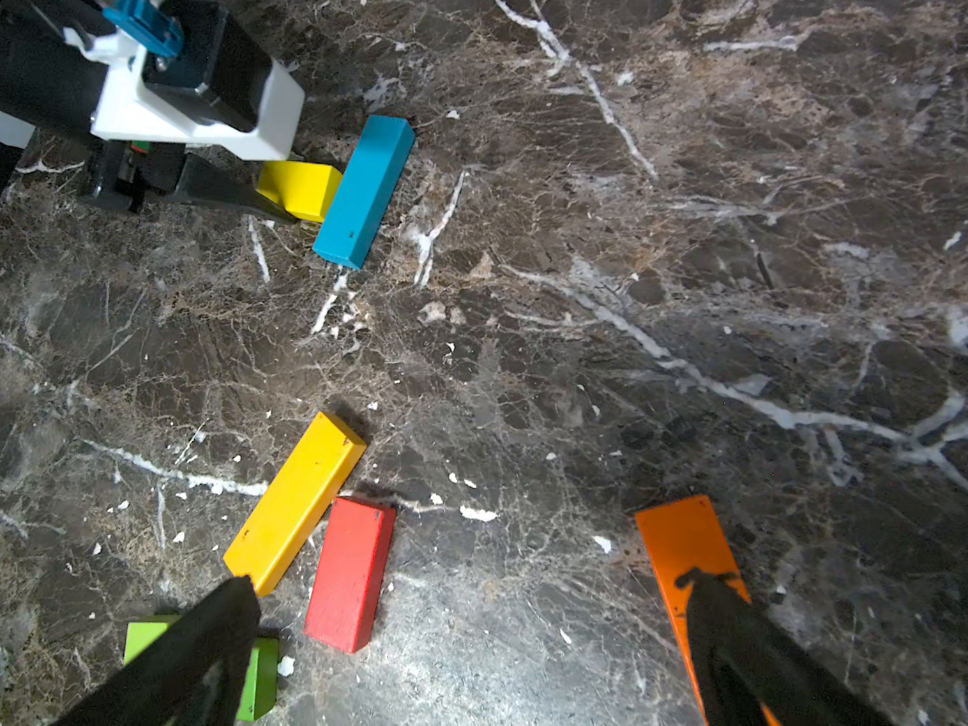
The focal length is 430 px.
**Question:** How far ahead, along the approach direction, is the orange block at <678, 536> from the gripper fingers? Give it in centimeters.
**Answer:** 6 centimeters

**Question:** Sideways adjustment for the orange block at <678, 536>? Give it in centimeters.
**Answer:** Right by 8 centimeters

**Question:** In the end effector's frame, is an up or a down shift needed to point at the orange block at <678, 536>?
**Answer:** Down

